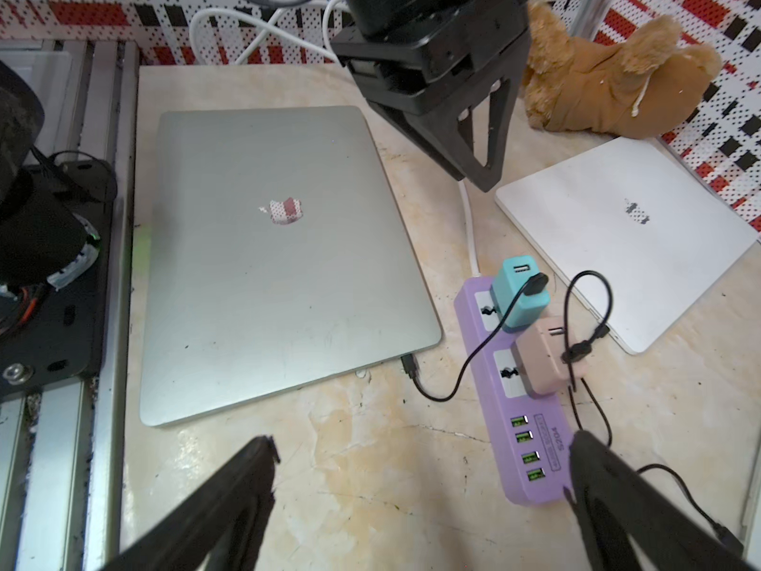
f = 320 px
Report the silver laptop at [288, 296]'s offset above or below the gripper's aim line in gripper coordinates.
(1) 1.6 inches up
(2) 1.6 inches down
(2) 1.6 inches down

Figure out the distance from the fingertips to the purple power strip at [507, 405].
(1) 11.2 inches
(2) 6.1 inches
(2) 6.1 inches

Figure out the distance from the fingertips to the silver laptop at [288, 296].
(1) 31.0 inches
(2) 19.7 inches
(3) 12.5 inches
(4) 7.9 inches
(4) 7.9 inches

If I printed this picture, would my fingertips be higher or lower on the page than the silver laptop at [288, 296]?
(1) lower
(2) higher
(1) lower

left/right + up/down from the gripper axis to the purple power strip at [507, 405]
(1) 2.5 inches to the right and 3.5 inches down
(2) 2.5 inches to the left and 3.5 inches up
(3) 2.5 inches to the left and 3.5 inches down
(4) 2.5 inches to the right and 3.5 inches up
(1) 2.5 inches to the right and 3.5 inches down

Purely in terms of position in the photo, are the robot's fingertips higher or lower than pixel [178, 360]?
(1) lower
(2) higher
(1) lower

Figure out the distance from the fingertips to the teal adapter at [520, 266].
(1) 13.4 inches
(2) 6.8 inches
(2) 6.8 inches

